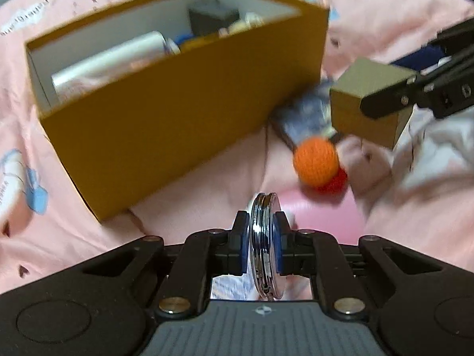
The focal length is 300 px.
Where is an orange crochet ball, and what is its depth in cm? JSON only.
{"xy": [315, 160], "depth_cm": 26.4}
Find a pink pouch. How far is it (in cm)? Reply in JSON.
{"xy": [335, 215], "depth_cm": 27.6}
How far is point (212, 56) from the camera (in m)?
0.227
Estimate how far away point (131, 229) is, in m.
0.238
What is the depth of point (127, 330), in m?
0.048
